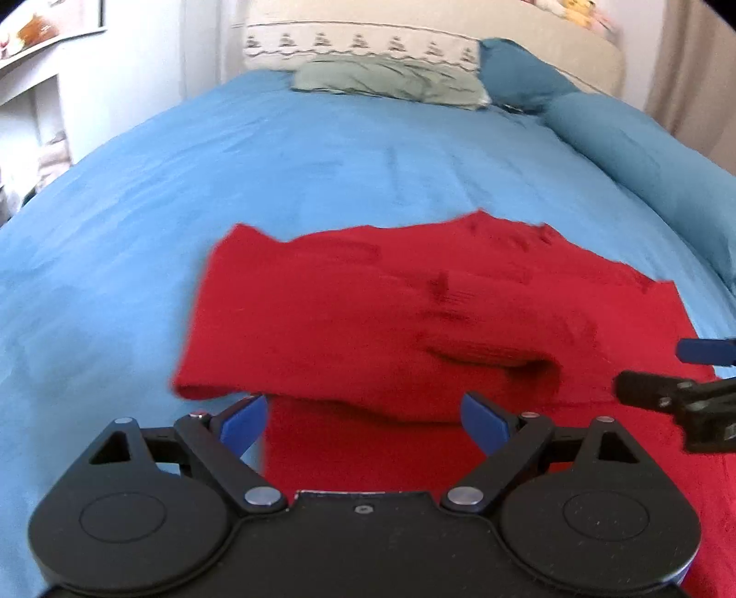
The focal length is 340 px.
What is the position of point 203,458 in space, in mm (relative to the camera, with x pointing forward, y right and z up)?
(72, -39, -34)

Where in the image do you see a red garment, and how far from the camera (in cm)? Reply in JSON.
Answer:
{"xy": [414, 322], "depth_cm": 22.3}

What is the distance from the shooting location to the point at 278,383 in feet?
0.597

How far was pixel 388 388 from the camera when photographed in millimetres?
189

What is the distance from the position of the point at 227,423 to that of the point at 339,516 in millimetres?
62

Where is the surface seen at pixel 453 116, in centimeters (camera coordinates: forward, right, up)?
(78.2, 23.6, 54.9)

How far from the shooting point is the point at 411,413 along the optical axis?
182 mm

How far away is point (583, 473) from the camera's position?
6.0cm

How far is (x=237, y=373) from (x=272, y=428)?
0.036 meters

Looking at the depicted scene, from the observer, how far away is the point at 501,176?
48.8cm

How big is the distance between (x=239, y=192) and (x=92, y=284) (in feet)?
0.641

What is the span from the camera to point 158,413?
167mm

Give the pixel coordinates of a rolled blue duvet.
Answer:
(644, 152)

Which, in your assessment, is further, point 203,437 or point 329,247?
point 329,247

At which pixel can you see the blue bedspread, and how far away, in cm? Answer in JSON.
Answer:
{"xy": [230, 161], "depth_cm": 41.5}

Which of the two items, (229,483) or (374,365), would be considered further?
(374,365)

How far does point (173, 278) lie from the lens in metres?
0.246

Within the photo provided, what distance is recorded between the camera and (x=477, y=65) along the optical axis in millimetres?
1073

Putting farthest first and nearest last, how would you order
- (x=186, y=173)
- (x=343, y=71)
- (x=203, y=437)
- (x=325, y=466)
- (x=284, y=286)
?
(x=343, y=71), (x=186, y=173), (x=284, y=286), (x=325, y=466), (x=203, y=437)

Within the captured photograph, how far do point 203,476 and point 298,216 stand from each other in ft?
0.958
